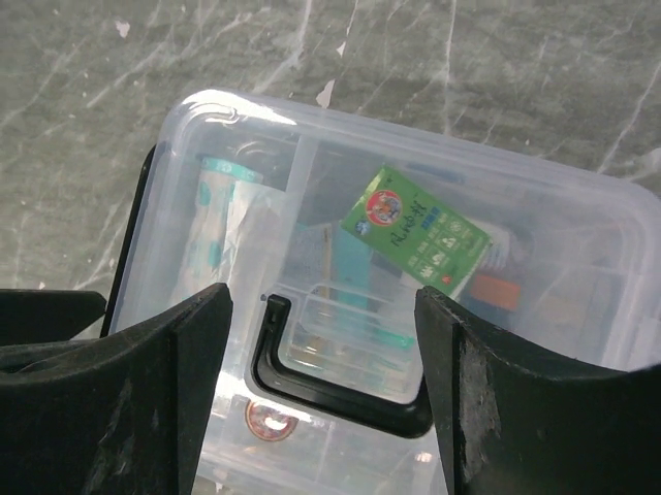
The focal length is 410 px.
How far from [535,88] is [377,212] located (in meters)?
0.191

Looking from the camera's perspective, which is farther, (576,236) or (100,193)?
(100,193)

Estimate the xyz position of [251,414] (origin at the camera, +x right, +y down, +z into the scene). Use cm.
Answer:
(-3.9, 7.6, 18.2)

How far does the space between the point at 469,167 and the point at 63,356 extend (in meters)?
0.148

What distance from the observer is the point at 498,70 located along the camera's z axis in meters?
0.286

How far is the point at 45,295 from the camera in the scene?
20.6 centimetres

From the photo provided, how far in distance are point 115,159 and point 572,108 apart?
347mm

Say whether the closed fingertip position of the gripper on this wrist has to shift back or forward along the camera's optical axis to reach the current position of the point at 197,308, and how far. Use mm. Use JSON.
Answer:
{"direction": "back", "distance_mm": 31}

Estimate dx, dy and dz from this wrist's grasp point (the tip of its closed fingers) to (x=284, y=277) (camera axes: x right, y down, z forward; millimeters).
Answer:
(-20, -2, 25)

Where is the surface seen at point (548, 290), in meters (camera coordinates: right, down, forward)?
(0.085, 0.018, 0.163)

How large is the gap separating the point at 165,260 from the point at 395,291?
0.340 ft

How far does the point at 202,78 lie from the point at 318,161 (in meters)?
0.195

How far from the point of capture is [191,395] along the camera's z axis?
11.3 centimetres

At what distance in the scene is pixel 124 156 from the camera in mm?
324

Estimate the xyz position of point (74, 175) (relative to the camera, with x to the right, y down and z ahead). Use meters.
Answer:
(-0.216, -0.057, 0.330)

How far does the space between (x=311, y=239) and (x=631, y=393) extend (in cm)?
14.1

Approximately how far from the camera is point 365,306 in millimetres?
169

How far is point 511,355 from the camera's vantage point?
80 millimetres

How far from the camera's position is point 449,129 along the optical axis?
29.1 cm

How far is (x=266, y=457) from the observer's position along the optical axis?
18.1cm

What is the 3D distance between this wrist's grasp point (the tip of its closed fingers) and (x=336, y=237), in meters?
0.032

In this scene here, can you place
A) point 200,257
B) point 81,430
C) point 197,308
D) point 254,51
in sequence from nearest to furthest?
point 81,430
point 197,308
point 200,257
point 254,51

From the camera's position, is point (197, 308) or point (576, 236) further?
point (576, 236)

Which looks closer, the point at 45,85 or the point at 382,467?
the point at 382,467

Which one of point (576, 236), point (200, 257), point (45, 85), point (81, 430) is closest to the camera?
point (81, 430)

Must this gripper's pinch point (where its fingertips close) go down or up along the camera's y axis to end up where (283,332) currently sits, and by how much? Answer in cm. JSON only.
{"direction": "down", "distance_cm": 2.0}

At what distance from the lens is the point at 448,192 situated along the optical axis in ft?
0.554
